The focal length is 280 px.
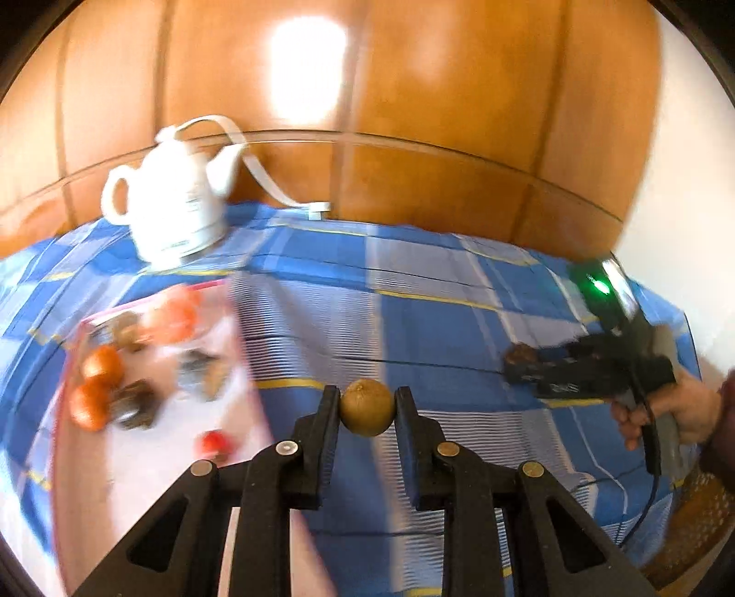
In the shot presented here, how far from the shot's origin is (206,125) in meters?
0.369

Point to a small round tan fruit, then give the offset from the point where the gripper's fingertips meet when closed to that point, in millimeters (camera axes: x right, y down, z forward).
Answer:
[366,407], offset (1, -1, -27)

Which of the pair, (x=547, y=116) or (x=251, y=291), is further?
(x=547, y=116)

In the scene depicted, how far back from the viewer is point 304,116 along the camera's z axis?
0.387m

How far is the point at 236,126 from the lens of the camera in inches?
15.05

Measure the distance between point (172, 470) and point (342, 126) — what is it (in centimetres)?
52.3

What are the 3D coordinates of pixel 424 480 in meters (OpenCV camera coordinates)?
(0.016, 0.043, 0.066)

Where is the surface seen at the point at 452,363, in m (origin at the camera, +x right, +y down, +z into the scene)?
(0.087, 0.043, 0.270)

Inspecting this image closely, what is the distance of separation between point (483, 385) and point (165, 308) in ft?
0.984

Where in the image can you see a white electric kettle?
(172, 208)

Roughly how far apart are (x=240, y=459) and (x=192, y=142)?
1.803 feet

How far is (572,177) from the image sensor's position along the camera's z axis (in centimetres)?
44.2

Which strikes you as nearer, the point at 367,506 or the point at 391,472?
the point at 367,506

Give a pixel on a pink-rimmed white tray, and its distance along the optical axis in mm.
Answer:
[151,432], 160 mm

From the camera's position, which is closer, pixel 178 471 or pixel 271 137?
pixel 178 471

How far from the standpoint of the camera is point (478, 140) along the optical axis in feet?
1.368

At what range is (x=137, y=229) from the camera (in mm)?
287

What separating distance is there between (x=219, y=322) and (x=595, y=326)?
53.6 centimetres

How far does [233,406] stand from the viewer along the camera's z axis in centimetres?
19.4

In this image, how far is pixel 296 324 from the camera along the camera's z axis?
266mm
